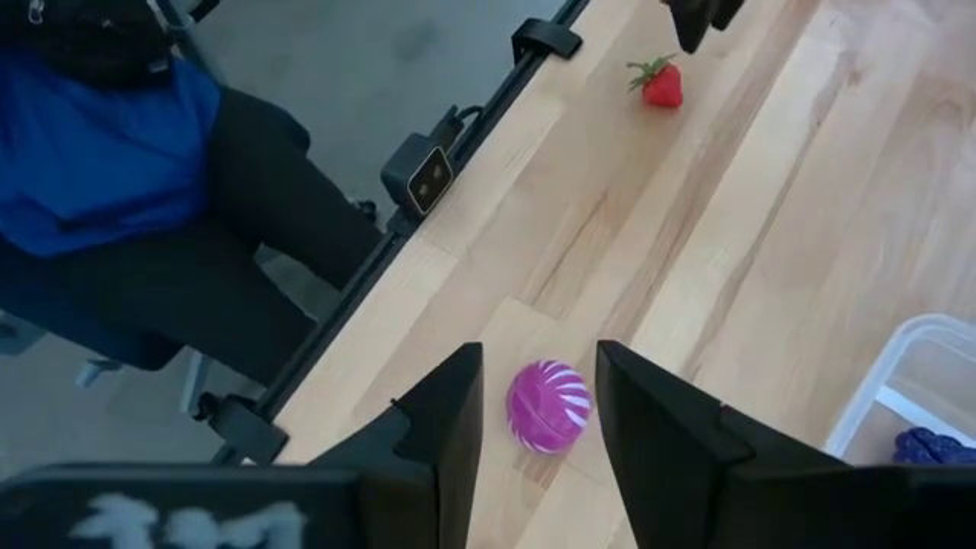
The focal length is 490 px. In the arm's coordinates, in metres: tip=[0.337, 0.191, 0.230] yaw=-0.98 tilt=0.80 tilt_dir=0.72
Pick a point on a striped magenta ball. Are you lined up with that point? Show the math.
Striped magenta ball: pixel (548, 407)
Where the gripper would land if lowered vertically: (551, 450)
Error right in the image ≈ -0.001 m
Error up in the image ≈ 0.022 m
Image right, in the arm's axes = (cos(yaw), sin(yaw)) = (cos(-0.98), sin(-0.98)) = (0.557, -0.830)
Image up, in the arm's axes = (-sin(yaw), cos(yaw)) = (0.830, 0.557)
Move = error right × image right + error up × image up = -0.001 × (0.557, -0.830) + 0.022 × (0.830, 0.557) = (0.018, 0.013) m
Goal = tip + move = (0.337, 0.191) + (0.018, 0.013) = (0.355, 0.204) m
Distance to move = √(0.018² + 0.013²) = 0.022 m
Lined up (within 0.02 m)? 0.022 ≥ 0.02, so no
